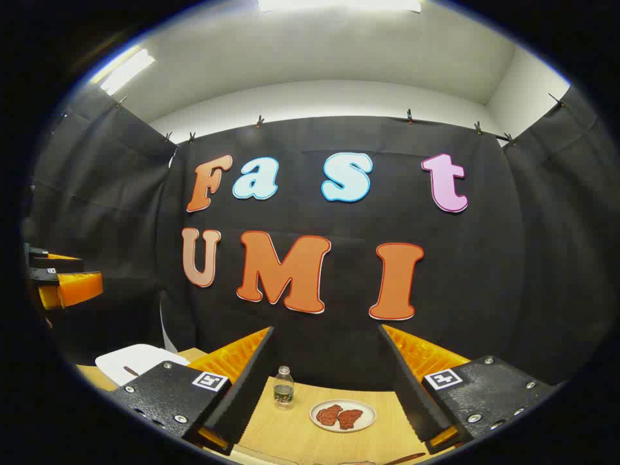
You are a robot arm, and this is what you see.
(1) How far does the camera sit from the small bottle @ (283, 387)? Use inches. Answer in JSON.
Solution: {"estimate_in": 16.3}
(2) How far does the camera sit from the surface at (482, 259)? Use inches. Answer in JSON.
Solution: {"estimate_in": 21.6}
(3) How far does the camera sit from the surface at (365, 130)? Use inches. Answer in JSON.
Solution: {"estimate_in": 30.3}
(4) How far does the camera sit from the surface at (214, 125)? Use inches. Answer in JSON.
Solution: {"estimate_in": 43.3}
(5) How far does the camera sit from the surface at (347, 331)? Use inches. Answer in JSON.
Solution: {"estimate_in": 24.6}
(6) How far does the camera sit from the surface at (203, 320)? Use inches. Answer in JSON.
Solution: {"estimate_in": 30.6}
